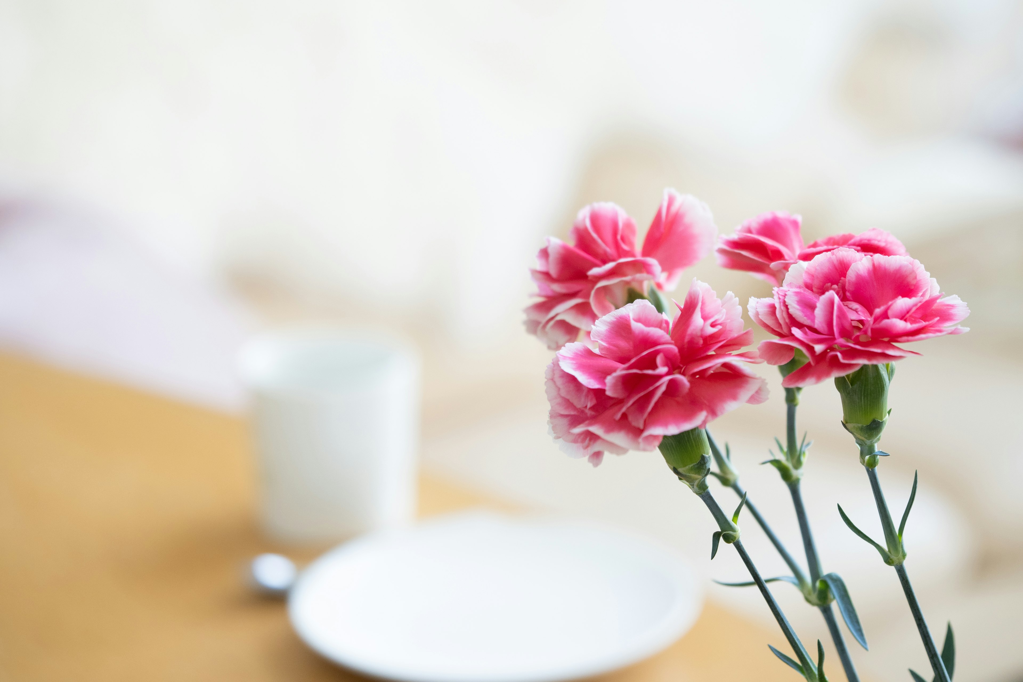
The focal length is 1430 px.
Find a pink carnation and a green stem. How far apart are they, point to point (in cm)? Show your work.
Pink carnation: at (851, 314), depth ~ 39.2 cm
Green stem: at (761, 585), depth ~ 40.4 cm
Offset in the image plane ~ 7.9 cm
Depth offset = 40.4 - 39.2 = 1.2 cm
Total distance = sqrt(offset in the image plane**2 + depth offset**2) = sqrt(7.9**2 + 1.2**2) = 8.0 cm
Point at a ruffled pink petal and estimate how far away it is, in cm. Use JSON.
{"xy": [678, 235], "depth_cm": 46.7}
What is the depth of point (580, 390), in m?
0.402
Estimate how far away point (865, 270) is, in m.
0.395
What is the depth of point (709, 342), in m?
0.402
